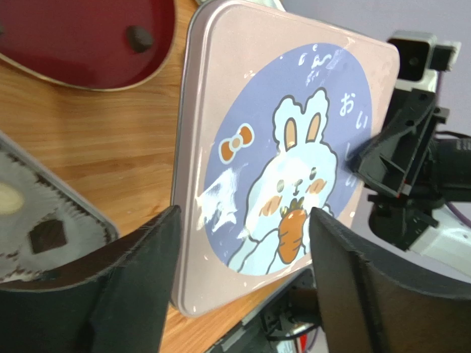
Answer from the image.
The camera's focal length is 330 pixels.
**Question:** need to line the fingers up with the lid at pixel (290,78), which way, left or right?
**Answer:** Right

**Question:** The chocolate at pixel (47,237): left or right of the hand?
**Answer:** Left

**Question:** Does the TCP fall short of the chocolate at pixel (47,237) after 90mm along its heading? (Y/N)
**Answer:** N

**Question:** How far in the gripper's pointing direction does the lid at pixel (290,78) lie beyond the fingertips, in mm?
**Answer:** 75mm

